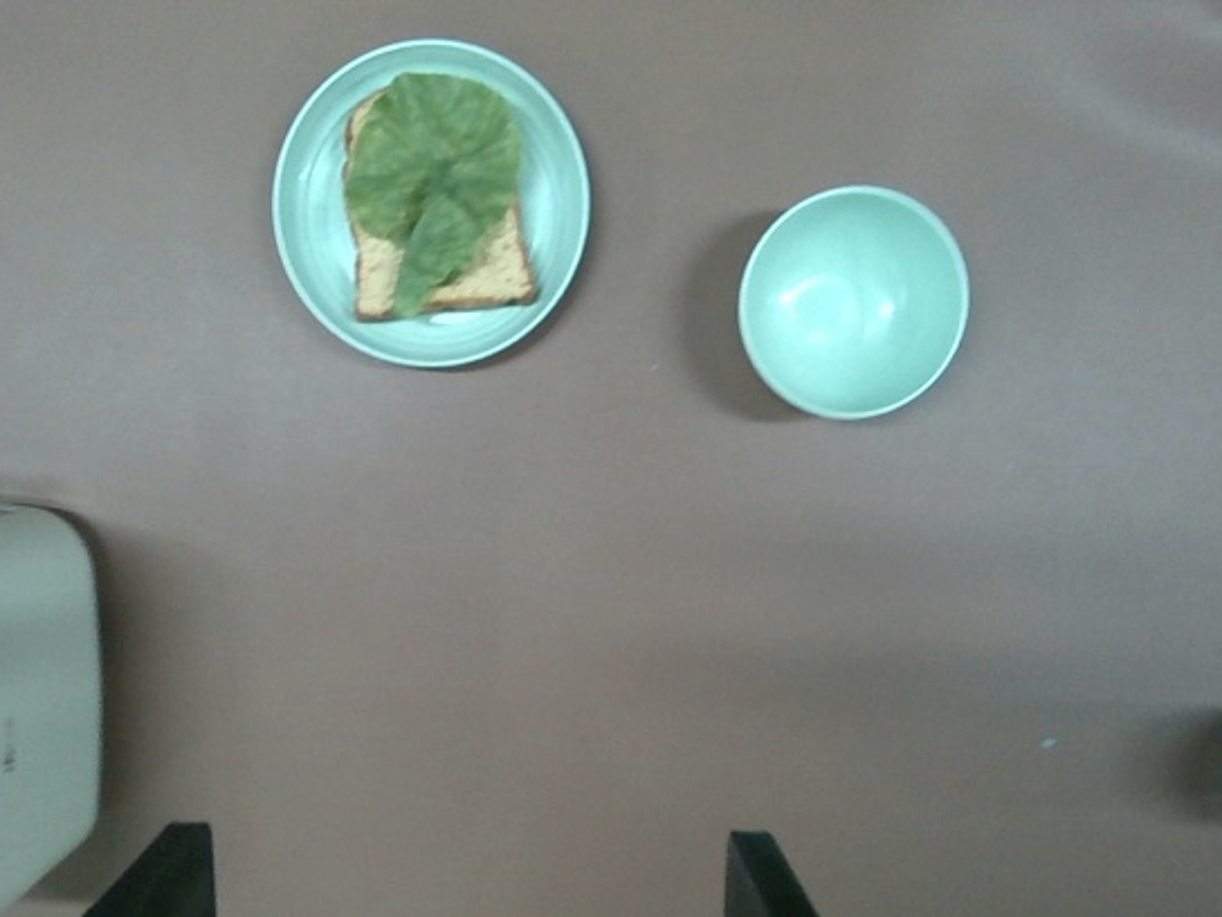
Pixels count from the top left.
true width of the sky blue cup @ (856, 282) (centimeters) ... 13.4
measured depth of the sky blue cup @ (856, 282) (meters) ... 0.556
